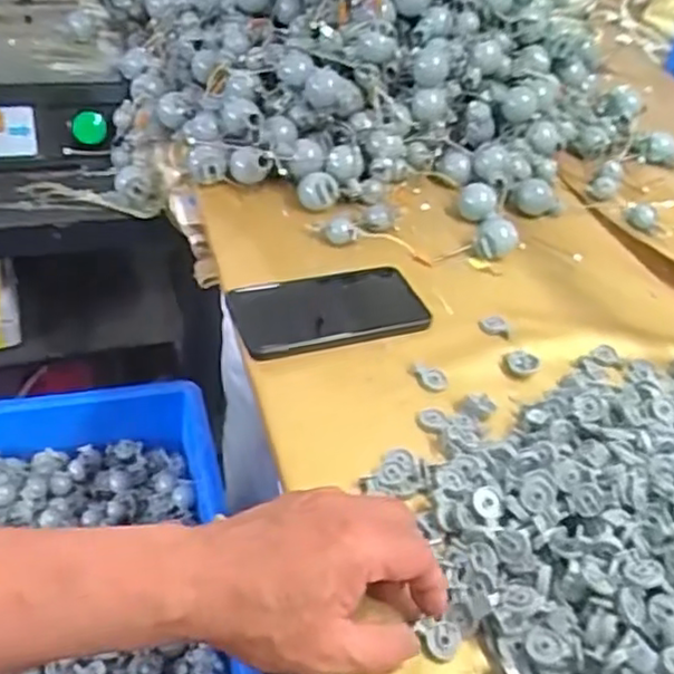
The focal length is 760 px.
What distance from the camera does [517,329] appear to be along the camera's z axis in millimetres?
631

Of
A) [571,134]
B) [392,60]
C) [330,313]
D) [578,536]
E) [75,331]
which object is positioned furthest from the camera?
[75,331]

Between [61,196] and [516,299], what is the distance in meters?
0.485

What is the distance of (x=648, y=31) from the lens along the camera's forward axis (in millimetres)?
1115

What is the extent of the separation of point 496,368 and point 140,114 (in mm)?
470

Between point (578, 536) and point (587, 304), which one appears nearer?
point (578, 536)

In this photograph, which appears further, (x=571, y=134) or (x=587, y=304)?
(x=571, y=134)

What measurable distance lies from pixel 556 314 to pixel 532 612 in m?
0.299

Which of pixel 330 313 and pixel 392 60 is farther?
pixel 392 60

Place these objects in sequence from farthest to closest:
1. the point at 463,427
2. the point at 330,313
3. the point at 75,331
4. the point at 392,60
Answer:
the point at 75,331 → the point at 392,60 → the point at 330,313 → the point at 463,427

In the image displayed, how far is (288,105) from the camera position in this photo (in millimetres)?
748

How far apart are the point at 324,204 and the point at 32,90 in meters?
0.356

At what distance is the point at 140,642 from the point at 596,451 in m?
0.287

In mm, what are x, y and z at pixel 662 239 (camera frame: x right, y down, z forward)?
(316, -95, 744)

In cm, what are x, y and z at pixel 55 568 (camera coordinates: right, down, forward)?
(-13.0, 10.7, 35.2)

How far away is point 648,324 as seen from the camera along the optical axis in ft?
2.093

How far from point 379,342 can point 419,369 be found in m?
0.045

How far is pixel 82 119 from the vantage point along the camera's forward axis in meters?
0.837

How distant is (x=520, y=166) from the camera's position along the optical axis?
762 millimetres

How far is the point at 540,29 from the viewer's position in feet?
2.460

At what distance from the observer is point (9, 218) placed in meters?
0.770

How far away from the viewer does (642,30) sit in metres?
1.112

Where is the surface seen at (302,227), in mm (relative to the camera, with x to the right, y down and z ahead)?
(-31, -101, 697)
